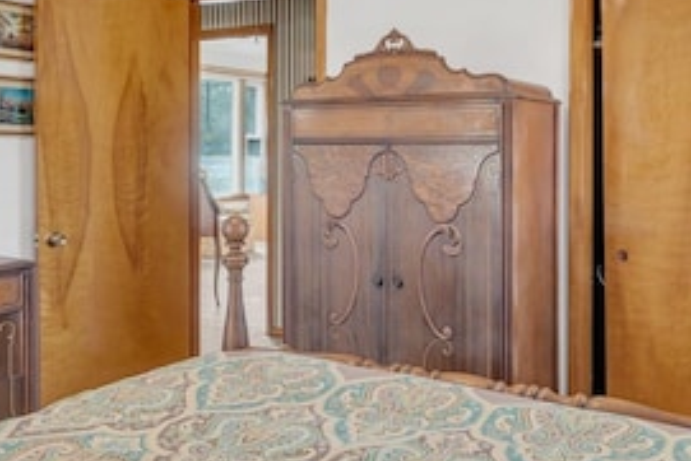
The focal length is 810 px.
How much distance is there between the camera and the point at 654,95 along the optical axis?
3.02m

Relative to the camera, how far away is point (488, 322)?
2714 mm

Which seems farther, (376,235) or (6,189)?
(6,189)

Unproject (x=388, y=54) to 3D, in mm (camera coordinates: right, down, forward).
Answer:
(160, -633, 2850)

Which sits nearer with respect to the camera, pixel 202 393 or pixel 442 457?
pixel 442 457

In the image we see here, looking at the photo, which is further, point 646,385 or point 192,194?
point 192,194

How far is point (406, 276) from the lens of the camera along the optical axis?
2.83m

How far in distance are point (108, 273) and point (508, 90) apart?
2077mm

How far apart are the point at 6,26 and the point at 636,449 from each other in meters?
3.08

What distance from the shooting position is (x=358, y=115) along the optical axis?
9.45 ft

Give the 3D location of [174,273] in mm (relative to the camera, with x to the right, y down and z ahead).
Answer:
(-832, 205, 4091)

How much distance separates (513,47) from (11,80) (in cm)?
214

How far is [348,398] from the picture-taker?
1774 mm

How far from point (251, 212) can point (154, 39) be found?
511 centimetres

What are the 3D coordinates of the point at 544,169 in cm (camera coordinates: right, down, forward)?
(75, -23, 298)

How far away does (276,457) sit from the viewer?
1485mm

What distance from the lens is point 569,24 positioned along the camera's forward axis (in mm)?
3109

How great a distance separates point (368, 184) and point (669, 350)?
1352 mm

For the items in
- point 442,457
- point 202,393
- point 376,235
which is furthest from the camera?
point 376,235

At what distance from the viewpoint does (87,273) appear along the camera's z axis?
3.69m

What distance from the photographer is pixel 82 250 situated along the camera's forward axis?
3673 mm

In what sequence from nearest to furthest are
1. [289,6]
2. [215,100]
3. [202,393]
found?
1. [202,393]
2. [289,6]
3. [215,100]

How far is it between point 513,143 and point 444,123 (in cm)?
24
